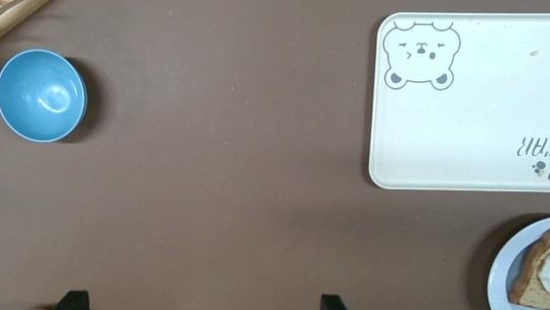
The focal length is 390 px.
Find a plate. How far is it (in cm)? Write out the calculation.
Position in the image: (462, 87)
Edge pixels: (459, 190), (462, 14)
Span in the image = √((462 − 459)² + (190 − 14)²) = 176 px
Physical span ≈ 26.7 cm
Depth = focal length × physical span / span in the image = 390 × 26.7 / 176 = 59.2 cm
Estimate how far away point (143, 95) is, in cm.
62.3
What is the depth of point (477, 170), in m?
0.611
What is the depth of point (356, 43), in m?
0.595
